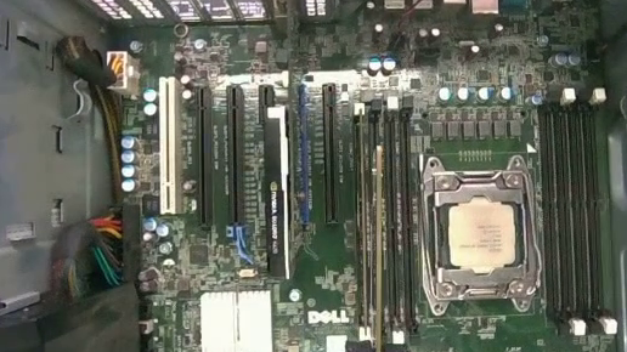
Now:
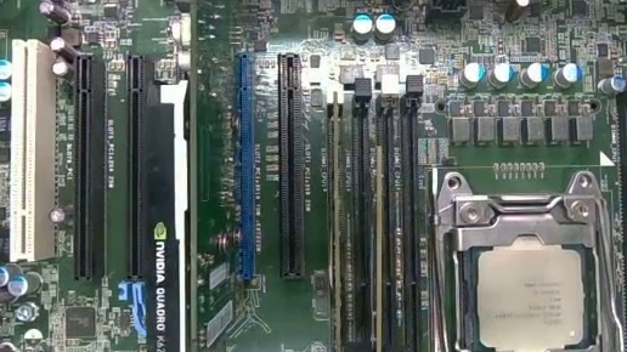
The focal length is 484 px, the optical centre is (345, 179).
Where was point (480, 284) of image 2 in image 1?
[450, 227]
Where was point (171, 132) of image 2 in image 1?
[278, 135]
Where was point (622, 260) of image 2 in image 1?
[542, 212]
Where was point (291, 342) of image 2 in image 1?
[331, 266]
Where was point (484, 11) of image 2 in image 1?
[452, 54]
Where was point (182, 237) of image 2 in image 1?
[285, 189]
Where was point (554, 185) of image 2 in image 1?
[497, 164]
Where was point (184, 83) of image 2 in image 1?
[283, 106]
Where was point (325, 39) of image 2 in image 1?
[350, 73]
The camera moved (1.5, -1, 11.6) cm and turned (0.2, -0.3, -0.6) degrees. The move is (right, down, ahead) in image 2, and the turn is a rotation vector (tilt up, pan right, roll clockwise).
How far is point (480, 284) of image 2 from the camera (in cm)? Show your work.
Match in image 1: (450, 227)
Lens distortion: small
With the camera's turn undone = (450, 227) rotated by (-0.2, 0.3, 0.6) degrees = (452, 230)
Shift in y = 230 - 284 = -54 px
Pixels from centre = 230 - 179 = 51 px
Depth = (focal length × move down - pixels from centre × move ahead) / shift = (484 × (-1) - 51 × 11.6) / (-54) = (-484 - 591.6) / (-54) = -1075.6 / (-54) = 19.9 cm
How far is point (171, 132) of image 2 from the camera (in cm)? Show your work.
Match in image 1: (278, 135)
Lens distortion: small
With the camera's turn undone = (278, 135) rotated by (-0.2, 0.3, 0.6) degrees = (281, 136)
Shift in x = 281 - 171 = 110 px
Pixels from centre = 281 - 345 = -64 px
Depth = (focal length × move right - pixels from centre × move ahead) / shift = (484 × 1.5 - (-64) × 11.6) / 110 = (726 - (-742.4)) / 110 = 1468.4 / 110 = 13.3 cm
